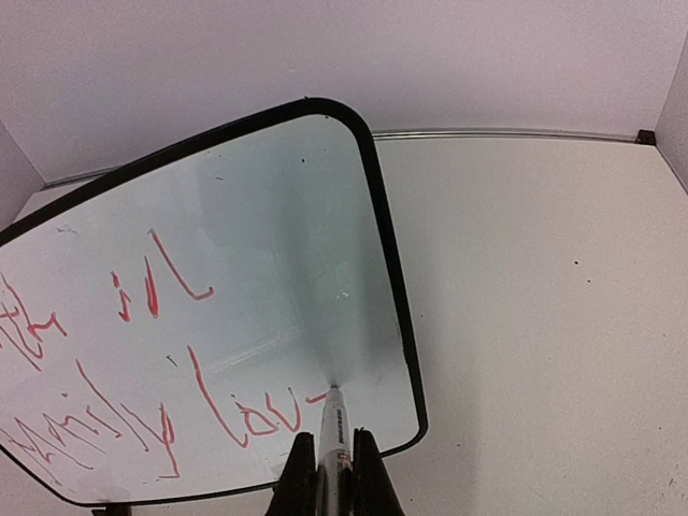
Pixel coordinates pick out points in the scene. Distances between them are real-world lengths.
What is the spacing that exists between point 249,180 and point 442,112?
0.412 m

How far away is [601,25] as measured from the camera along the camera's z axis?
0.304 meters

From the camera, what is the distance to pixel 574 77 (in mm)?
371

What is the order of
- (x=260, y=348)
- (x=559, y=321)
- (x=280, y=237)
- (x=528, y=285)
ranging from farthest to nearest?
1. (x=528, y=285)
2. (x=559, y=321)
3. (x=260, y=348)
4. (x=280, y=237)

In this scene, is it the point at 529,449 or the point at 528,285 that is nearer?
the point at 529,449

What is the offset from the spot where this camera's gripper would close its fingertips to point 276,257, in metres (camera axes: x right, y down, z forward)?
(-0.025, -0.051, 0.042)

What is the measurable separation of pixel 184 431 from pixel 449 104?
1.514ft

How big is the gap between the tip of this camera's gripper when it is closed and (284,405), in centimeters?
8.9

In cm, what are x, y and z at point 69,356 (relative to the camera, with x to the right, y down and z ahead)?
(-12.7, 4.7, 14.0)

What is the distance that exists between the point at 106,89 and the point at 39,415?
0.504m

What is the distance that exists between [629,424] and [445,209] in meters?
0.262

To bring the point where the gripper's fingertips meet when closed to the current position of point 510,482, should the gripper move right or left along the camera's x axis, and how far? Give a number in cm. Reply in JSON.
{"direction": "right", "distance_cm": 11.5}

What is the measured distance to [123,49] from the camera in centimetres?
40.5

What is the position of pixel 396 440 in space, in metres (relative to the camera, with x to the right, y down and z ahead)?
(0.037, 0.114, 0.210)

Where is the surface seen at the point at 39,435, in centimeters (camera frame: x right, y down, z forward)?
(-19.0, 11.3, 16.2)

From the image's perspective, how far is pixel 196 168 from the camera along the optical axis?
11.3 centimetres

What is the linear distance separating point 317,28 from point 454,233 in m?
0.287

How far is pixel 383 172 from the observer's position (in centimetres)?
40.6

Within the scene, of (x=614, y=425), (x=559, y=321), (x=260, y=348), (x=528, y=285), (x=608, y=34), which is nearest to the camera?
(x=260, y=348)

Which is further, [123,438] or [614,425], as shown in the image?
[614,425]

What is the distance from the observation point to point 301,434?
89 millimetres

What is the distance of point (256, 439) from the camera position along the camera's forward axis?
18.5 centimetres

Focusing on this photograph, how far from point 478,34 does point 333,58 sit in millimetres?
180

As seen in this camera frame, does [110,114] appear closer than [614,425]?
No

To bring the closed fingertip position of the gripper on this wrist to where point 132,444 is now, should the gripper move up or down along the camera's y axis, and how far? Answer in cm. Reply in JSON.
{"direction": "down", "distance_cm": 5.8}

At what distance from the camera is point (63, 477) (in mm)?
185

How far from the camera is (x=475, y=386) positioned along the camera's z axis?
0.812 feet
